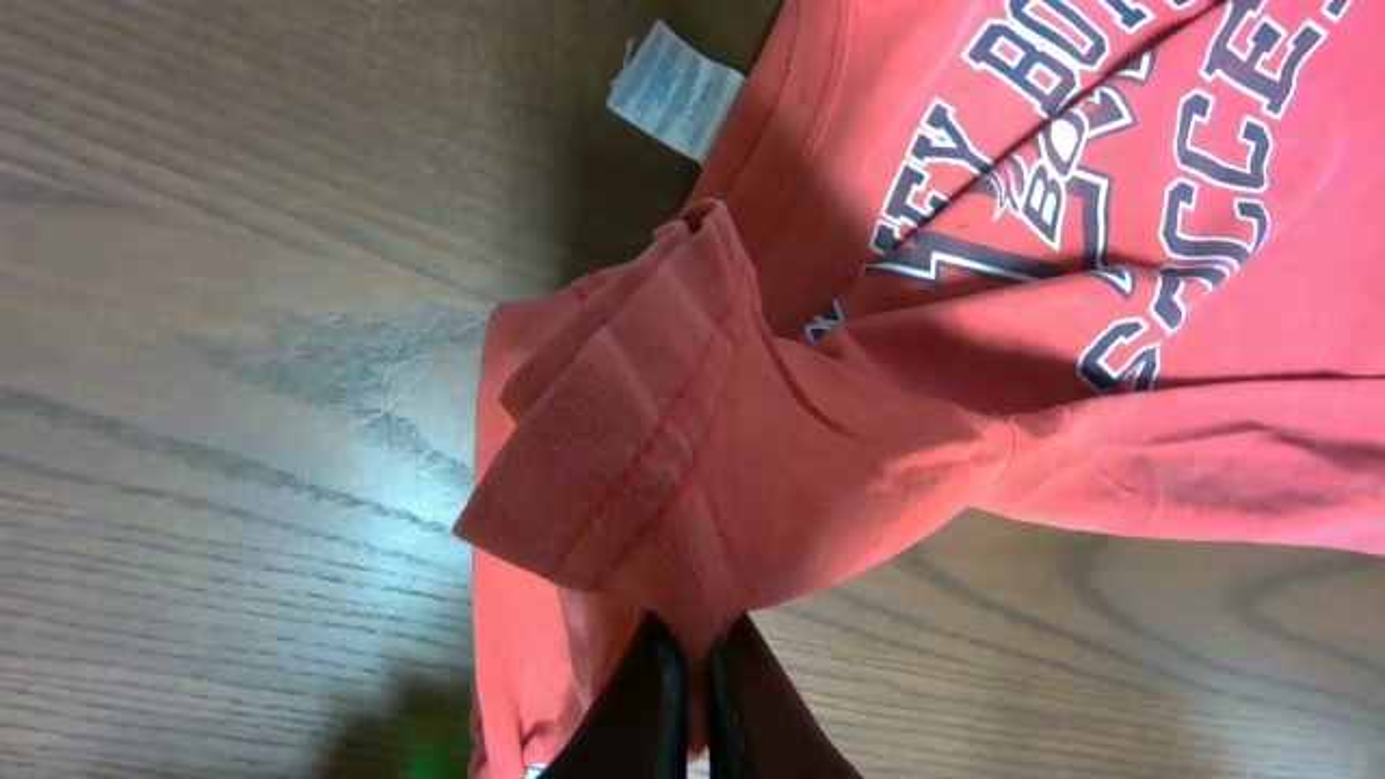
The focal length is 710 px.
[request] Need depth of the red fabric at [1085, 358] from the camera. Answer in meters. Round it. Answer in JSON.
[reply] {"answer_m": 0.27}
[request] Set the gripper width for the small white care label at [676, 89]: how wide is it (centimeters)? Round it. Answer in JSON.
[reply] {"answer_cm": 4}
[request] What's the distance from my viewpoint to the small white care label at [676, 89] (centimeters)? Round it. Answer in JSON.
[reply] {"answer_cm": 24}
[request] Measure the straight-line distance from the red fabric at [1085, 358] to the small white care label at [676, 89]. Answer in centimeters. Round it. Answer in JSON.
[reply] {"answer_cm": 19}
